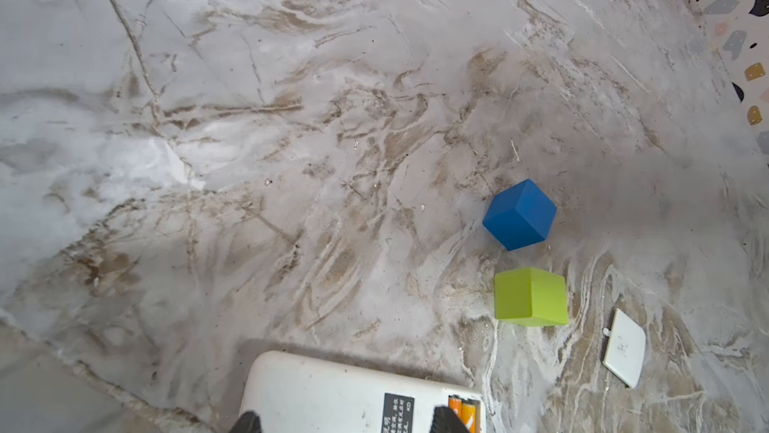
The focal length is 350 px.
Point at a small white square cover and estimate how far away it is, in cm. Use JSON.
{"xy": [626, 343], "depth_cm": 27.0}
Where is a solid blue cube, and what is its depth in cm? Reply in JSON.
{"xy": [519, 218], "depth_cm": 22.8}
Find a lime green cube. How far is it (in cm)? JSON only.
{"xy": [530, 291], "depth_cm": 21.3}
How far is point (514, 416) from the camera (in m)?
0.221
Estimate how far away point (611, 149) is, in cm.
34.2
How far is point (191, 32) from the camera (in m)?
0.204
